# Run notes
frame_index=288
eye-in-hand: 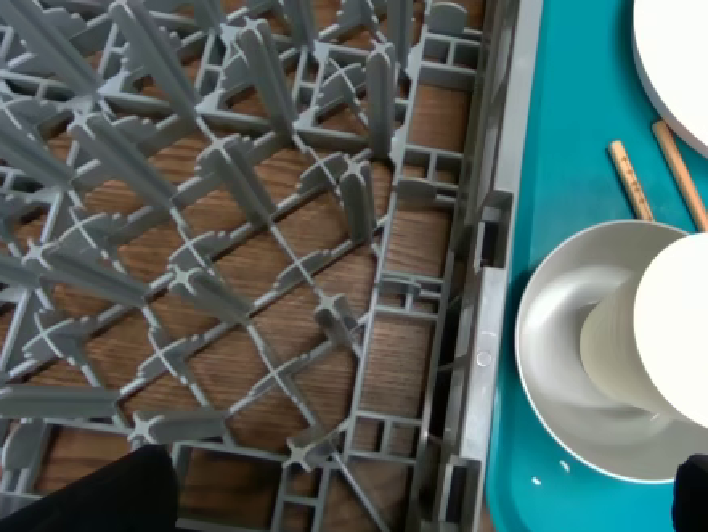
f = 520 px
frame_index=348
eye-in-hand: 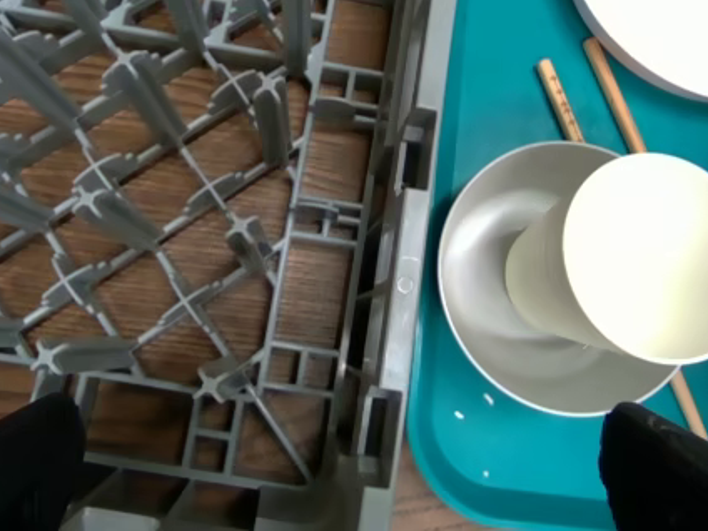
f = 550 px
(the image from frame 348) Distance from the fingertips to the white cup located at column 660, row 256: 6.4 inches.
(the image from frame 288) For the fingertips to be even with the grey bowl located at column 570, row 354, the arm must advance 6.5 inches.
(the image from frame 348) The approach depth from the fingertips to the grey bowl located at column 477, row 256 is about 6.9 inches.
